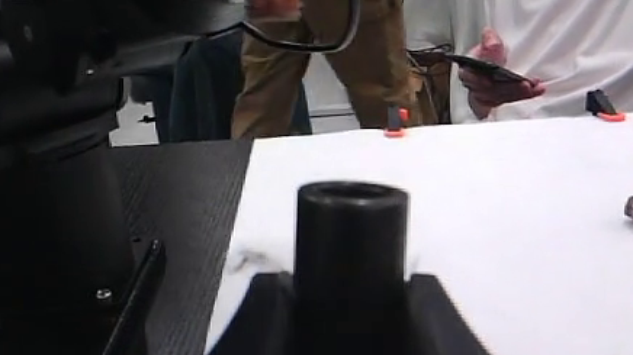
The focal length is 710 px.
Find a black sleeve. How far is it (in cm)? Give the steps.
Pixel: (349, 284)
Opposite edges: (292, 297), (405, 304)
Apparent size = √((405 - 292)² + (304 - 297)²) = 113 px
Physical size ≈ 1.8 cm
Depth = focal length × physical size / apparent size = 710 × 1.8 / 113 = 11.3 cm
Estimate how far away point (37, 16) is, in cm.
27.4
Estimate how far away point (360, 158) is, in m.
0.603
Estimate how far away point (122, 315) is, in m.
0.377
